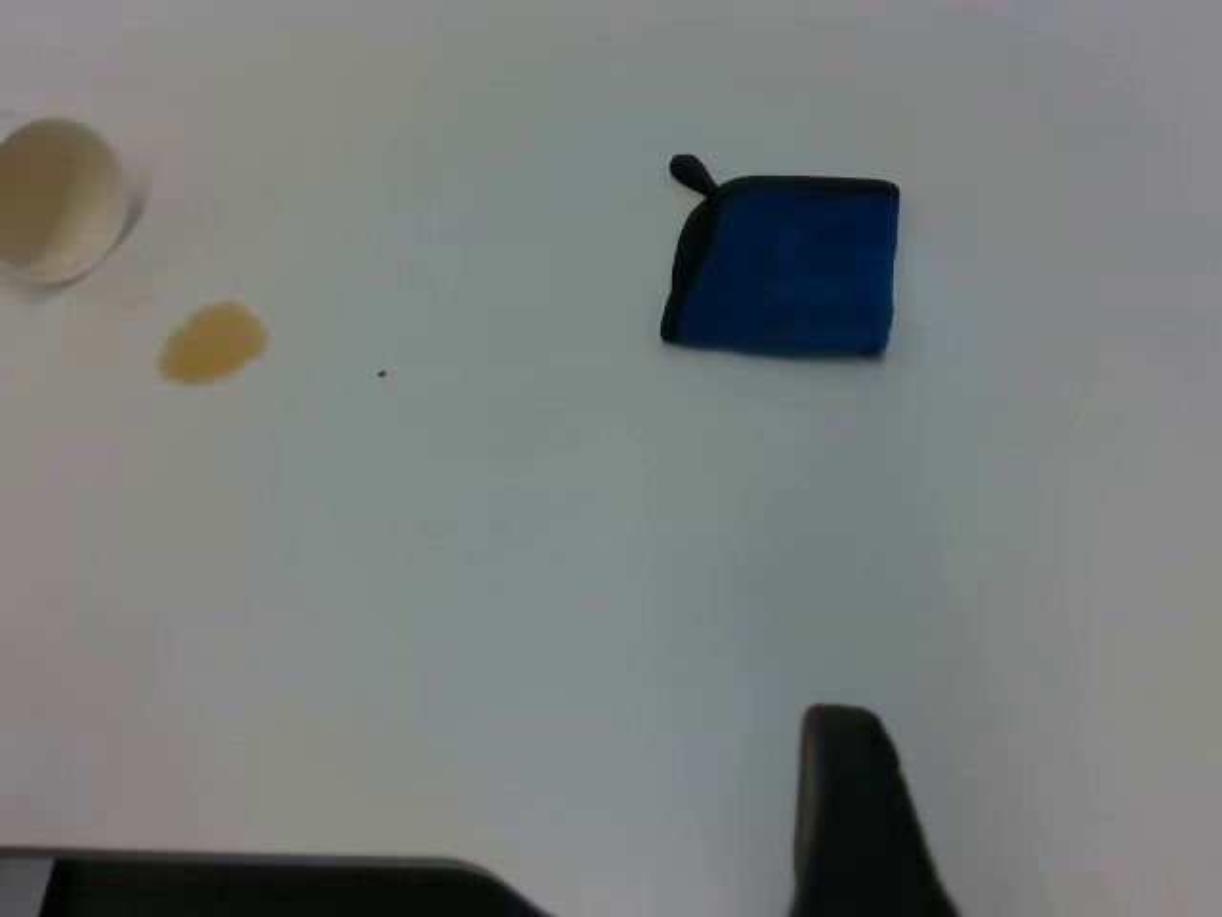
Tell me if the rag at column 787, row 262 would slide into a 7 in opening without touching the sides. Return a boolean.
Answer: true
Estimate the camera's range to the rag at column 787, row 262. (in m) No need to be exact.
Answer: 0.60 m
